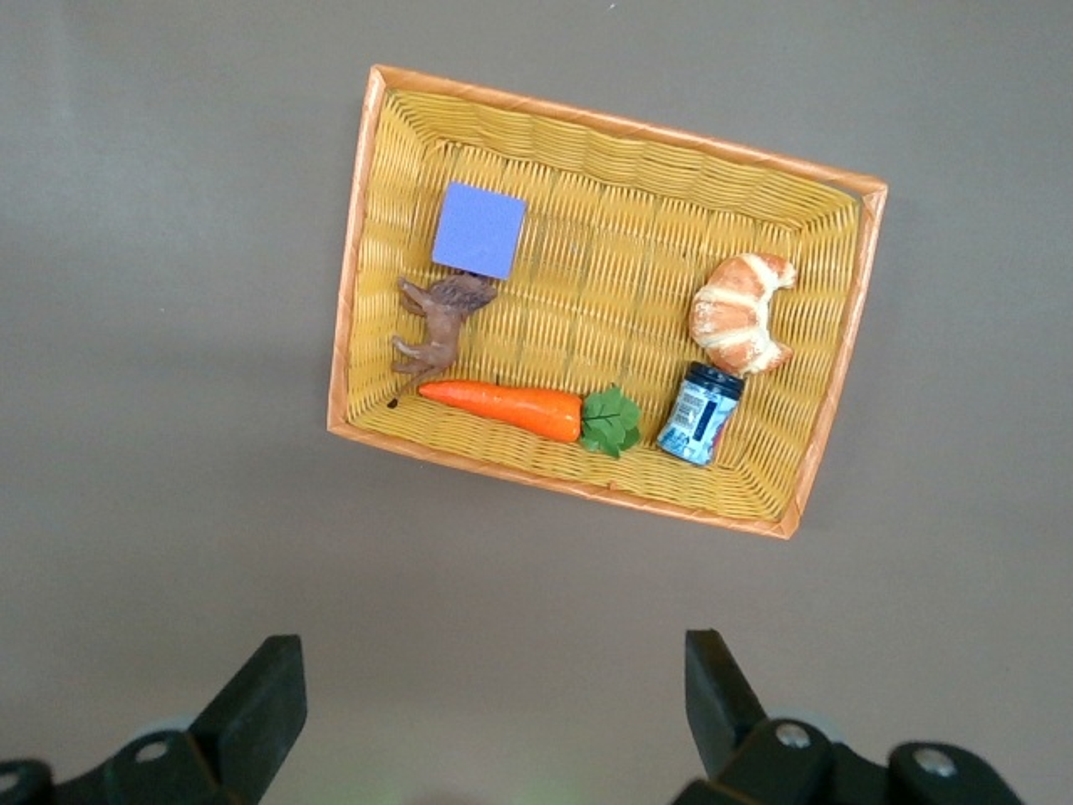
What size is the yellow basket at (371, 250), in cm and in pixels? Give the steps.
Real span ≈ 39.1 cm
Edges: (346, 249), (848, 364)
Span in pixels = √((848 - 346)² + (364 - 249)²) = 515 px
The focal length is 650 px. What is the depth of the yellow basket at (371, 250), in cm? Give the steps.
Depth = focal length · real span / span in pixels = 650 · 39.1 / 515 = 49.3 cm
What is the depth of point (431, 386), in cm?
55.7
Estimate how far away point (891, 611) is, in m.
0.593
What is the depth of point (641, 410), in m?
0.567
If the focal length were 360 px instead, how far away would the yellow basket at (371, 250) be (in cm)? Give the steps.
Depth = focal length · real span / span in pixels = 360 · 39.1 / 515 = 27.3 cm
